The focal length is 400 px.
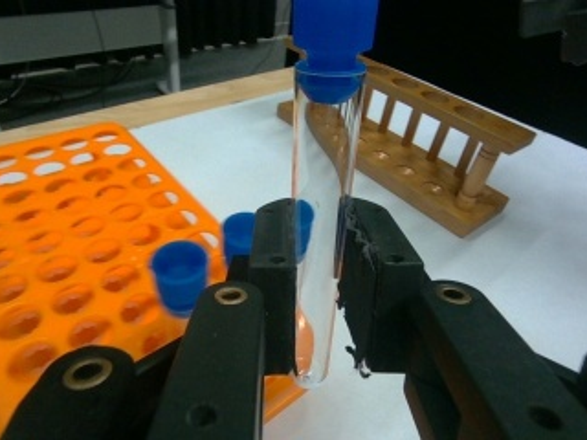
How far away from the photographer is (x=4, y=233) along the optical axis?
0.20 meters

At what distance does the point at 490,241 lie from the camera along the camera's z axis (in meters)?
0.32

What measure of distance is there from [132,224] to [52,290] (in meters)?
0.05

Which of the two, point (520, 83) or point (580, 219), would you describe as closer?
point (580, 219)

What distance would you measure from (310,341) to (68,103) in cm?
197.3

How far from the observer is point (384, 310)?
7.6 centimetres

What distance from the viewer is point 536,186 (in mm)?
395

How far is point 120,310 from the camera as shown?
176mm

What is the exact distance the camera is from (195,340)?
0.198 ft

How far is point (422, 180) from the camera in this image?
13.83 inches

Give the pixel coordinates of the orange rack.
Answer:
(30, 228)

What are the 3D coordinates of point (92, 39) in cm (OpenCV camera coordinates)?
(-79.3, -71.3, 153.7)

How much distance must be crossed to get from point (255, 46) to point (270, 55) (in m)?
0.17

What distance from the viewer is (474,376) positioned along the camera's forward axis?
5.4cm

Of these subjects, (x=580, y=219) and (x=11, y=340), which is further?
(x=580, y=219)

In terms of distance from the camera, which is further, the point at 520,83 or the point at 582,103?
the point at 520,83

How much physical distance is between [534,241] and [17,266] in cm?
36.0

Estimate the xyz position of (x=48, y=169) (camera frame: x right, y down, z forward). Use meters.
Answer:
(-0.162, -0.033, 0.256)

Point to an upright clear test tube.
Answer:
[323, 138]
